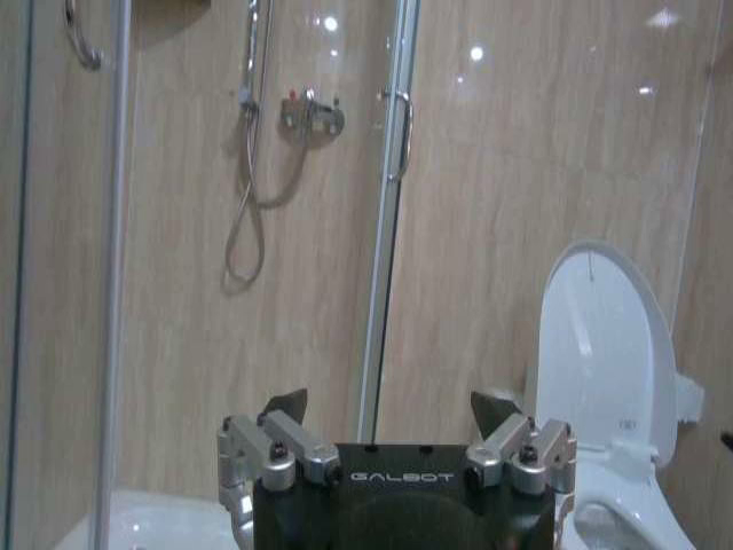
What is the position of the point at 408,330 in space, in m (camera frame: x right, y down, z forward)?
(0.120, 0.131, 1.285)

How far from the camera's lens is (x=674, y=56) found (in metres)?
1.304

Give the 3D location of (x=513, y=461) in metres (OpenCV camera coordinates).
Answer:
(0.055, 0.053, 0.145)

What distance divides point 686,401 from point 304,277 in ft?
4.228

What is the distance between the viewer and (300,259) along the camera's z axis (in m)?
1.241

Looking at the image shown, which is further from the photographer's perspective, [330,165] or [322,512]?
[330,165]

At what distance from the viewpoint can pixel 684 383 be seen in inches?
48.27

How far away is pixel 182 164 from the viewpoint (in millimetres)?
1199

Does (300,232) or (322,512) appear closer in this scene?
(322,512)

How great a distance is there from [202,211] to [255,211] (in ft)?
0.567

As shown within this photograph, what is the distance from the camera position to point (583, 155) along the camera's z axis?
4.273 ft

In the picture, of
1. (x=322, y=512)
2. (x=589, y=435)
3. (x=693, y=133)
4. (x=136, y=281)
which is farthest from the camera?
(x=693, y=133)

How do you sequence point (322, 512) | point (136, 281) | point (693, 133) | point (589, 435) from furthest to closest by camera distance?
1. point (693, 133)
2. point (136, 281)
3. point (589, 435)
4. point (322, 512)

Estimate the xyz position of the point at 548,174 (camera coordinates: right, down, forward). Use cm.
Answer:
(60.8, -27.4, 129.7)

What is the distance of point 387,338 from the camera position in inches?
50.33

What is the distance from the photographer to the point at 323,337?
1257 mm

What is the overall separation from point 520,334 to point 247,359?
94.0cm

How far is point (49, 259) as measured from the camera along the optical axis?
2.918 feet

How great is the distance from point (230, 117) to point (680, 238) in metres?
1.599

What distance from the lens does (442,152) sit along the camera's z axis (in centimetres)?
126.7

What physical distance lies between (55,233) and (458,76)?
1.202 metres

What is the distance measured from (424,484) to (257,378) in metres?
1.200

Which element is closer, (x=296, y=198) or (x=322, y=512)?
(x=322, y=512)
